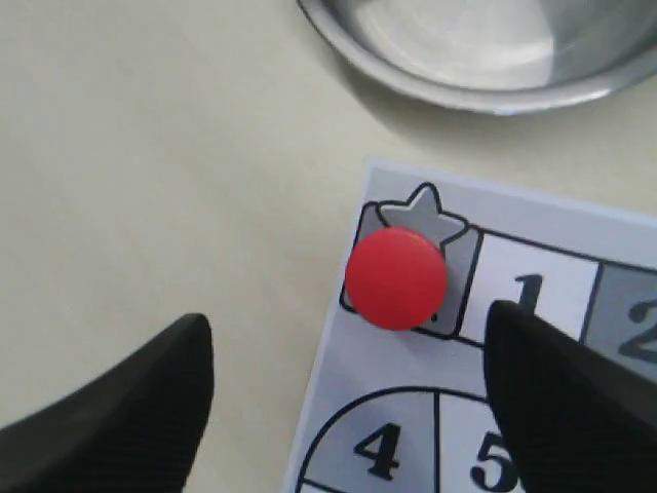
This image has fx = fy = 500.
The distance between the lens and the point at (322, 329) is two hundred twenty-seven millimetres.
Measured from the camera, the point at (98, 146) sits behind the point at (397, 409) by thirty-eight millimetres.
From where the picture was taken, the point at (64, 235) is about two hundred fifty-seven millimetres away.
